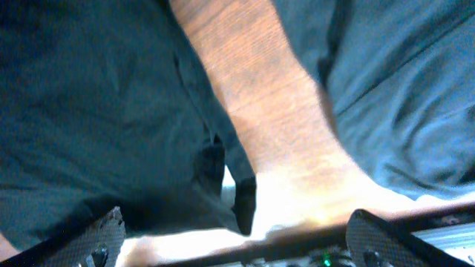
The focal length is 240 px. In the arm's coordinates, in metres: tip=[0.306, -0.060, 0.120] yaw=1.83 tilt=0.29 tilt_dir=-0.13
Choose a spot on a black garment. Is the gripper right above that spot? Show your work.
Black garment: pixel (119, 137)
Spot straight below the gripper: (254, 73)
Error right in the picture ≈ -0.132 m
Error up in the picture ≈ -0.073 m
Picture right, in the arm's axes = (cos(yaw), sin(yaw)) = (cos(1.83), sin(1.83)) = (-0.256, 0.967)
Picture up, in the arm's axes = (-sin(yaw), cos(yaw)) = (-0.967, -0.256)
Move = error right × picture right + error up × picture up = -0.132 × (-0.256, 0.967) + (-0.073) × (-0.967, -0.256) = (0.104, -0.109) m
New position = tip + move = (0.306, -0.060) + (0.104, -0.109) = (0.410, -0.169) m
Distance to move = √(0.104² + (-0.109)²) = 0.151 m
Lined up (within 0.02 m)? 0.151 ≥ 0.02, so no
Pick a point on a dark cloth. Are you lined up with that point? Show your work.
Dark cloth: pixel (384, 51)
Spot straight below the gripper: (254, 73)
Error right in the picture ≈ 0.086 m
Error up in the picture ≈ 0.028 m
Picture right, in the arm's axes = (cos(yaw), sin(yaw)) = (cos(1.83), sin(1.83)) = (-0.256, 0.967)
Picture up, in the arm's axes = (-sin(yaw), cos(yaw)) = (-0.967, -0.256)
Move = error right × picture right + error up × picture up = 0.086 × (-0.256, 0.967) + 0.028 × (-0.967, -0.256) = (-0.049, 0.076) m
New position = tip + move = (0.306, -0.060) + (-0.049, 0.076) = (0.257, 0.016) m
Distance to move = √((-0.049)² + 0.076²) = 0.090 m
Lined up (within 0.02 m)? 0.090 ≥ 0.02, so no
